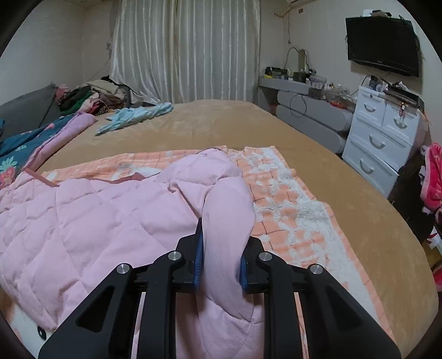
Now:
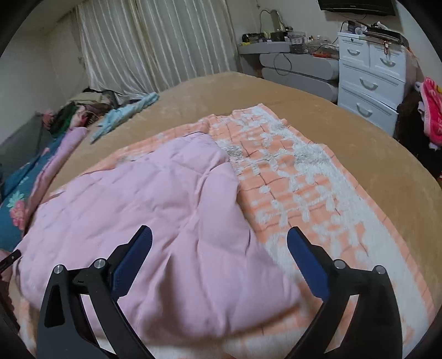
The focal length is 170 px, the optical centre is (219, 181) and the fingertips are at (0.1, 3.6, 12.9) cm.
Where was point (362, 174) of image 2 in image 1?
[355, 237]
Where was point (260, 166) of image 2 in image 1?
[263, 214]
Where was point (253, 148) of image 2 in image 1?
[260, 193]
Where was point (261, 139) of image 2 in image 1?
[268, 186]
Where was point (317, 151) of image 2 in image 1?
[319, 209]
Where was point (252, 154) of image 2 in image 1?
[258, 200]
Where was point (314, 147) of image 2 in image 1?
[317, 204]
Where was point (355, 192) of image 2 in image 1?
[345, 254]
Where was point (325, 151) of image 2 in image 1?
[326, 211]
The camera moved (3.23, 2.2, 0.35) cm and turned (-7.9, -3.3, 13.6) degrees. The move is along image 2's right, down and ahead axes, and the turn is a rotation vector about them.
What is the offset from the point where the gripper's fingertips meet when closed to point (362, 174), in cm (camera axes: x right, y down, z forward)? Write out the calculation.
Same point in image 1: (355, 237)
Lens distortion: too large to triangulate
Depth by eye ≈ 21.5 cm
Right of the camera ≈ 24.6 cm
Down from the camera ≈ -1.2 cm
Offset = (right, down, depth) - fingertips = (24.6, -1.2, 21.5) - (0.1, 3.6, 12.9) = (24.5, -4.8, 8.6) cm
Between the fingers? no
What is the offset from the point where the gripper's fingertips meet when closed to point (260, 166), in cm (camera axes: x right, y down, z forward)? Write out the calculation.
Same point in image 1: (263, 214)
Lens distortion: too large to triangulate
Depth by eye ≈ 28.4 cm
Right of the camera = (x - centre x) * depth / focal length = (260 - 219) * 28.4 / 170 = 6.8 cm
Down from the camera = (y - centre y) * depth / focal length = (166 - 181) * 28.4 / 170 = -2.5 cm
Offset = (right, down, depth) - fingertips = (6.8, -2.5, 28.4) - (0.1, 3.6, 12.9) = (6.7, -6.1, 15.5) cm
Between the fingers? no
